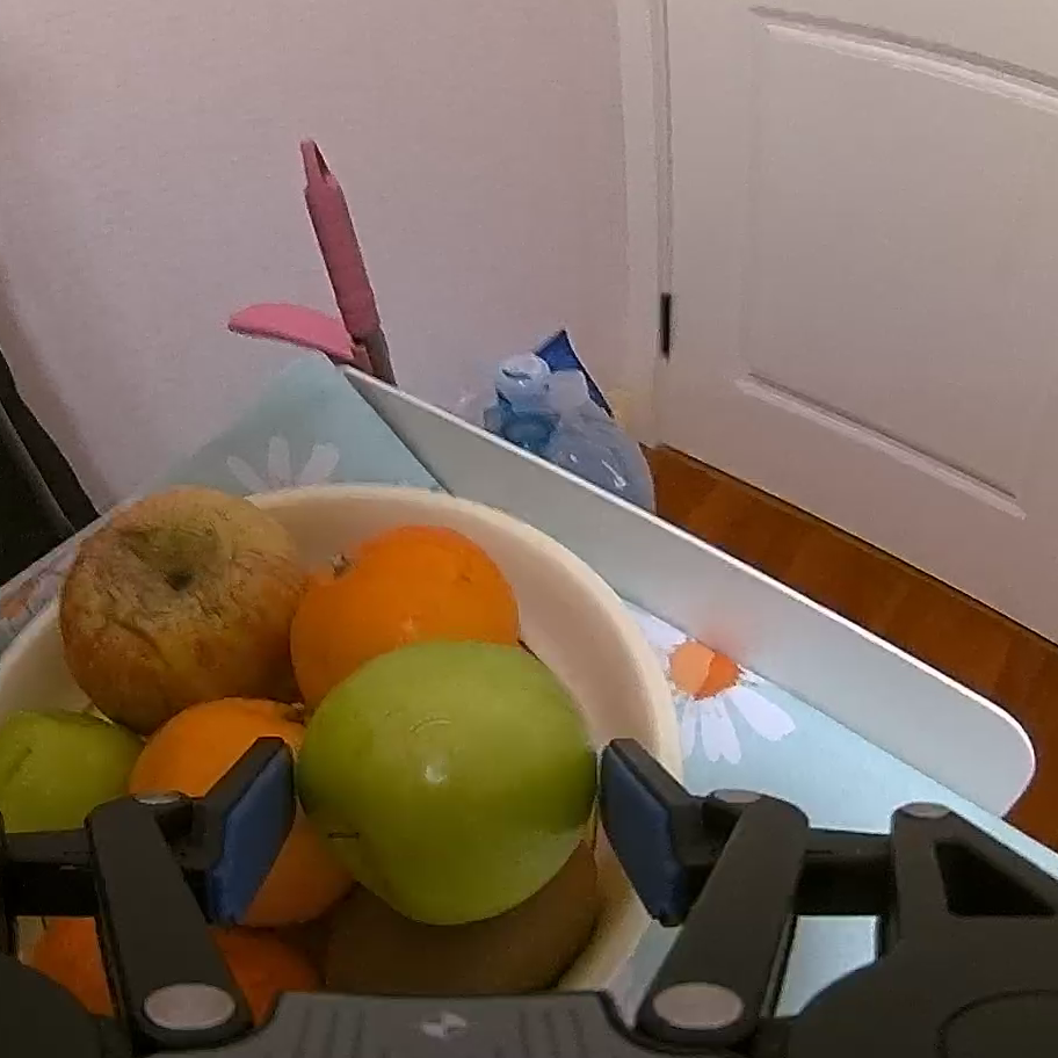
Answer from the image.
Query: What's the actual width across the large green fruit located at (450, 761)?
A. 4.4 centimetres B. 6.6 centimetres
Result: A. 4.4 centimetres
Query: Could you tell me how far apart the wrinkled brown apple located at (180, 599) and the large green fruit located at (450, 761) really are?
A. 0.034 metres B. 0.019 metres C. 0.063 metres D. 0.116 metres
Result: D. 0.116 metres
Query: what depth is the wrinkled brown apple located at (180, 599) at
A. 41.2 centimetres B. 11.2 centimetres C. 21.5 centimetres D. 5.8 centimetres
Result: C. 21.5 centimetres
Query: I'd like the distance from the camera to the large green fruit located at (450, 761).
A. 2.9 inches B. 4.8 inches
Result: B. 4.8 inches
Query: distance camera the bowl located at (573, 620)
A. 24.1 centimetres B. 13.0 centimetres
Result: A. 24.1 centimetres
